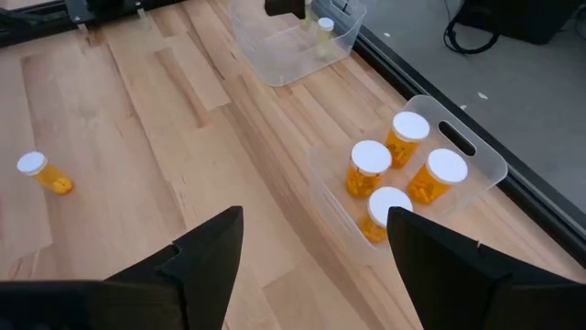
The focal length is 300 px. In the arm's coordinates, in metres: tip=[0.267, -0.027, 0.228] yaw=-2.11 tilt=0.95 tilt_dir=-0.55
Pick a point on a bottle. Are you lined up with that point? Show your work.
Bottle: pixel (33, 165)
Spot straight below the gripper: (299, 314)
Gap right in the image ≈ -0.293 m
Gap up in the image ≈ 0.136 m
Image right, in the arm's axes = (cos(yaw), sin(yaw)) = (cos(-2.11), sin(-2.11)) = (-0.513, -0.858)
Image up, in the arm's axes = (-sin(yaw), cos(yaw)) = (0.858, -0.513)
Move = gap right × image right + gap up × image up = -0.293 × (-0.513, -0.858) + 0.136 × (0.858, -0.513) = (0.267, 0.182) m
New position = tip + move = (0.267, -0.027) + (0.267, 0.182) = (0.534, 0.155) m
Distance to move = √(0.267² + 0.182²) = 0.323 m
Lined up (within 0.02 m)? 0.323 ≥ 0.02, so no
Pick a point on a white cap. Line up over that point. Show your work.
White cap: pixel (387, 197)
Spot straight below the gripper: (299, 314)
Gap right in the image ≈ 0.091 m
Gap up in the image ≈ 0.102 m
Image right, in the arm's axes = (cos(yaw), sin(yaw)) = (cos(-2.11), sin(-2.11)) = (-0.513, -0.858)
Image up, in the arm's axes = (-sin(yaw), cos(yaw)) = (0.858, -0.513)
Move = gap right × image right + gap up × image up = 0.091 × (-0.513, -0.858) + 0.102 × (0.858, -0.513) = (0.041, -0.130) m
New position = tip + move = (0.267, -0.027) + (0.041, -0.130) = (0.308, -0.157) m
Distance to move = √(0.041² + (-0.130)²) = 0.136 m
Lined up before moving (within 0.02 m)? 0.136 ≥ 0.02, so no
